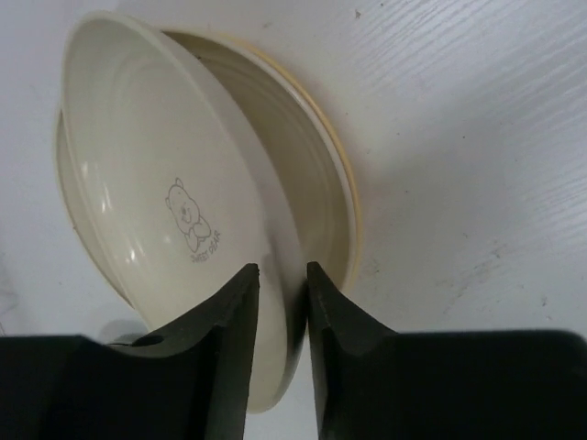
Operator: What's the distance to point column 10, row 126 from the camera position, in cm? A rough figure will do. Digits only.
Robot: 29
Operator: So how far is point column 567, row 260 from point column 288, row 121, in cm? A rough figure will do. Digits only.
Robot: 15
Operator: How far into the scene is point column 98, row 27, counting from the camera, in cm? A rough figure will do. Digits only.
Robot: 16
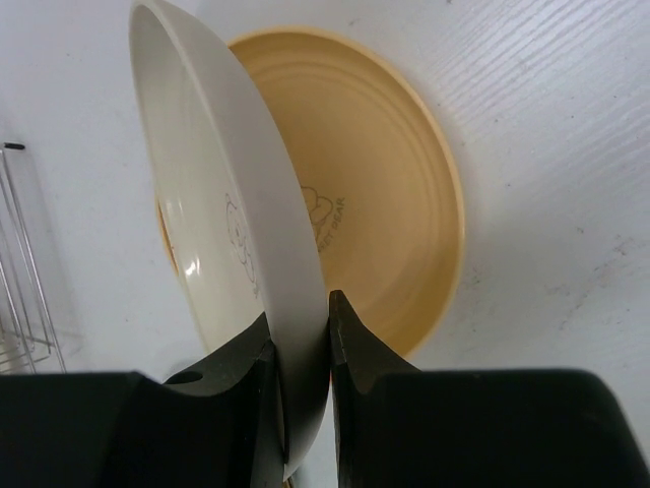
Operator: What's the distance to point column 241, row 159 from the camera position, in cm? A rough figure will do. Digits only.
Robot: 10
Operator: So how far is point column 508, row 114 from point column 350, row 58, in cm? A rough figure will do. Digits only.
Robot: 8
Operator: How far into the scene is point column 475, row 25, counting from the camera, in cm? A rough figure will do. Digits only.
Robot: 18
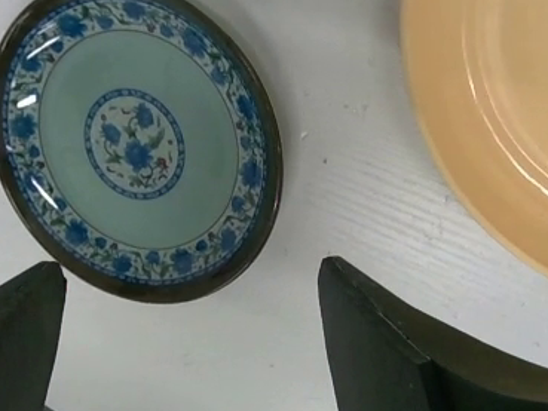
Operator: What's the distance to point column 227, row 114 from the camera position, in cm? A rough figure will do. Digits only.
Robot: 24
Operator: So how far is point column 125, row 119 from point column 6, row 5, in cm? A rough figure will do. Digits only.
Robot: 8
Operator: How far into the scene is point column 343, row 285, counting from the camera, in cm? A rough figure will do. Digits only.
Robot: 12
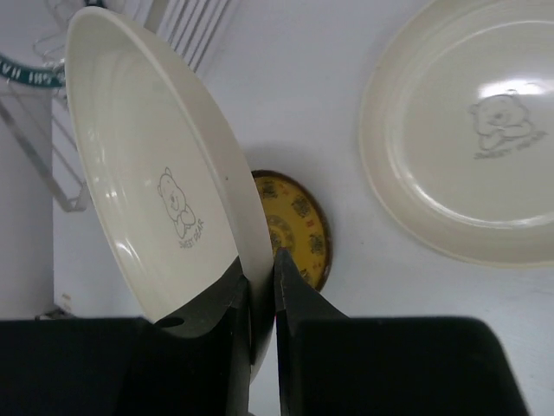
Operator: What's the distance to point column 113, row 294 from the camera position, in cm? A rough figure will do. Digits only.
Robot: 54
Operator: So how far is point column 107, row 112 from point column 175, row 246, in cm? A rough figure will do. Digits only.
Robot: 9
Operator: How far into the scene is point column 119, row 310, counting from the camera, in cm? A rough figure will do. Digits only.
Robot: 54
